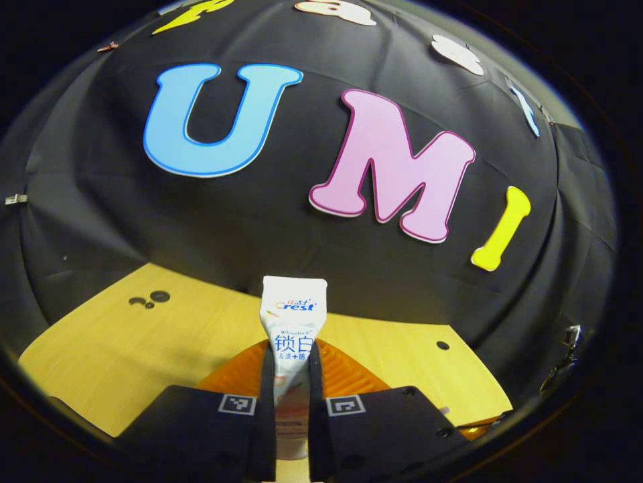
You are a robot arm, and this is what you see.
> From where this photo was taken, how far away is the surface at <400, 327>? Report lengths in mm. Format: JSON
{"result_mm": 595}
> depth of the surface at <204, 363>
Report lengths in mm. Format: JSON
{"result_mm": 283}
> In this photo, does the surface at <171, 367> lie less than 460 mm from the point the shot was taken from? Format: JSON
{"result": true}
> The surface at <268, 157> or the surface at <213, 367>: which one is farther away from the camera? Format: JSON
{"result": "surface at <268, 157>"}
> How far is the surface at <217, 382> from where the picture was taken? Report lengths in mm. Format: JSON
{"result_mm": 71}
